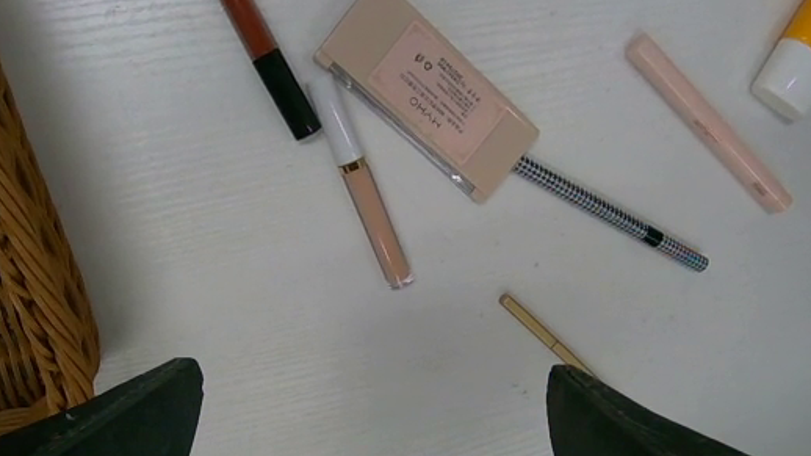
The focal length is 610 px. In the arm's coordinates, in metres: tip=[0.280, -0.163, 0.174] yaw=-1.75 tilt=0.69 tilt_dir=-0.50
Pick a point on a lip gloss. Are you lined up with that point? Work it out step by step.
Lip gloss: at (324, 91)
Spot straight below the gripper: (302, 267)
Gap right in the image ≈ 0.011 m
Gap up in the image ≈ 0.079 m
Image right, in the arm's axes = (cos(yaw), sin(yaw)) = (cos(-1.75), sin(-1.75)) = (-0.178, -0.984)
Image up, in the arm's axes = (-sin(yaw), cos(yaw)) = (0.984, -0.178)
Move = gap right × image right + gap up × image up = 0.011 × (-0.178, -0.984) + 0.079 × (0.984, -0.178) = (0.076, -0.025) m
Target = tip + move = (0.280, -0.163) + (0.076, -0.025) = (0.356, -0.188) m
Length of the move = √(0.076² + (-0.025)²) = 0.080 m
Lined up (within 0.02 m)? 0.080 ≥ 0.02, so no
